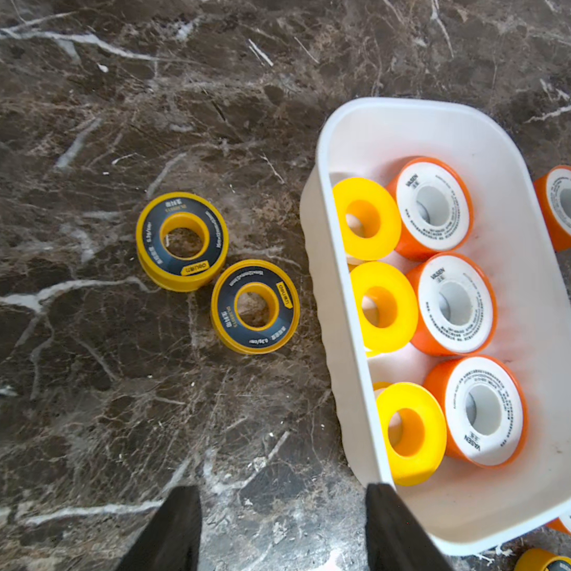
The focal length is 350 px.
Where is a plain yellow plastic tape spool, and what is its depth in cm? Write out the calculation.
Position in the image: (363, 201)
Opposite edges: (361, 178), (378, 259)
Span in the image = √((378 − 361)² + (259 − 178)²) = 83 px
Physical span ≈ 5.6 cm
Distance from the camera = focal length × physical span ÷ span in the image = 350 × 5.6 ÷ 83 = 23.6 cm
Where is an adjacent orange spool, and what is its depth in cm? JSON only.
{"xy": [568, 196], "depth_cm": 33.3}
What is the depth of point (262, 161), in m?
0.261
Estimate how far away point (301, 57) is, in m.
0.293
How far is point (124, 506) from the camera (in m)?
0.191
